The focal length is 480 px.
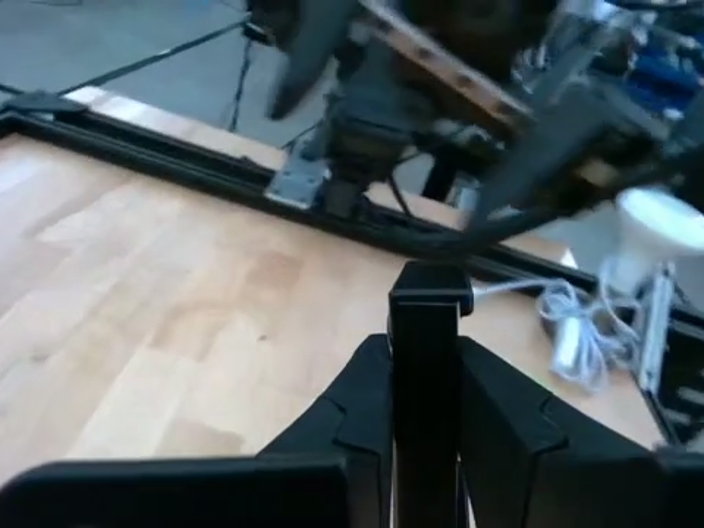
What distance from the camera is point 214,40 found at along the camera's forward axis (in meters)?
4.158

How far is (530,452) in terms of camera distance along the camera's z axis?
58 millimetres

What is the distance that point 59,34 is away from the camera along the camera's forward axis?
10.482 ft

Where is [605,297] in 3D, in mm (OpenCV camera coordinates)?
(258, 34, 470)

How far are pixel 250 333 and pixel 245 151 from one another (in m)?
0.333

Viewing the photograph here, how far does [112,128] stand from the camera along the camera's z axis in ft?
1.860

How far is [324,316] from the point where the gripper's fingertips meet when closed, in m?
0.330

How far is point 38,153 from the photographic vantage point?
51.2 cm

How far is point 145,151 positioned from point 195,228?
0.427ft

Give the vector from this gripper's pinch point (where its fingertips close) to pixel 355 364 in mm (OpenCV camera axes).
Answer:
(-14, -1, -19)

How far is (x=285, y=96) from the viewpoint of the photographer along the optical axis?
14.6 centimetres

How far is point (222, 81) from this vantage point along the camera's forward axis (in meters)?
3.382

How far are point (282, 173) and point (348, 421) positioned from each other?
0.538m

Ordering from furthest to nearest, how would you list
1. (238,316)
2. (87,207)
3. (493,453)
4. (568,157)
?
(87,207), (238,316), (568,157), (493,453)

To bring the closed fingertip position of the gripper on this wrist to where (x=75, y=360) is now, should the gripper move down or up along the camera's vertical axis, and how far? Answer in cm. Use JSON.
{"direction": "down", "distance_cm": 4.5}

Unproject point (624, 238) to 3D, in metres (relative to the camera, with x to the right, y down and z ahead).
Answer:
(0.273, -0.026, 0.463)

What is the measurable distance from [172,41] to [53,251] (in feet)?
12.962

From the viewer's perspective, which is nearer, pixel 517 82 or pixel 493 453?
pixel 493 453

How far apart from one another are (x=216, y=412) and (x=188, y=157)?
13.41 inches

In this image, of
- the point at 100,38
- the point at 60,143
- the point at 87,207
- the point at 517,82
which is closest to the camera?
the point at 517,82

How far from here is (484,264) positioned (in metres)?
0.556

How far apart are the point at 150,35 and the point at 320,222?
154.15 inches

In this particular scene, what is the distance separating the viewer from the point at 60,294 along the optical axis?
14.65 inches

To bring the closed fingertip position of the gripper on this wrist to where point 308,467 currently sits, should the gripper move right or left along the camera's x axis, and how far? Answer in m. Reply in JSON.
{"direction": "left", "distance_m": 0.018}

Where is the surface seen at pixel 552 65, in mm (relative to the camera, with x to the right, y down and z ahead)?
(87, -86, 202)

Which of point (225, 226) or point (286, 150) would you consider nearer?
point (225, 226)

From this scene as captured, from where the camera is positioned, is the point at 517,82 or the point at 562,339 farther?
the point at 562,339
